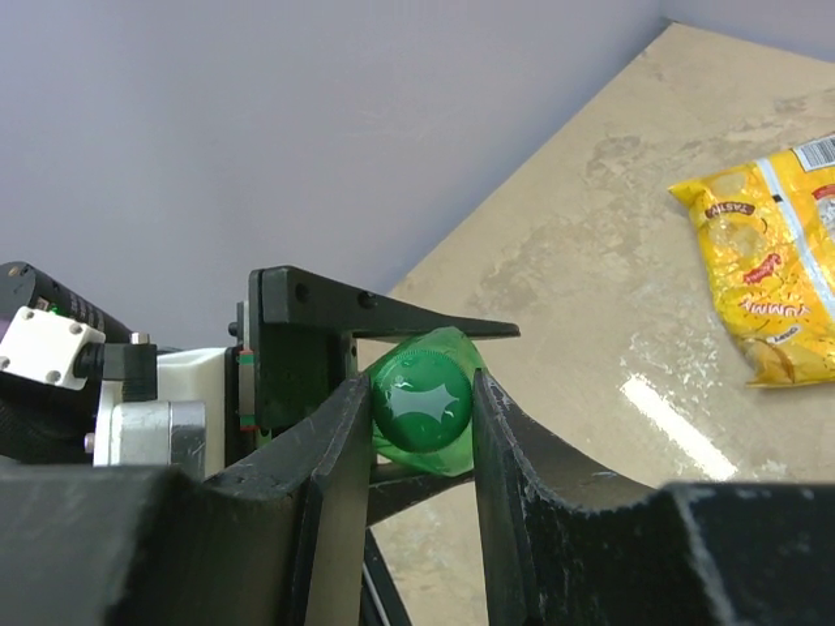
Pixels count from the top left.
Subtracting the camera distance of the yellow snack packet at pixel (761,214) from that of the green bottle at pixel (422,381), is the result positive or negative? negative
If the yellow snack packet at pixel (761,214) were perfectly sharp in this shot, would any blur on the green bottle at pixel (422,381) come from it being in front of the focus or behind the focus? in front of the focus
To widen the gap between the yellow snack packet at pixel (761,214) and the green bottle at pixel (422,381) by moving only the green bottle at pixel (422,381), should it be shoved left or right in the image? left
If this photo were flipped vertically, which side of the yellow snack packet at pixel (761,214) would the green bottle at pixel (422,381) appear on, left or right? left
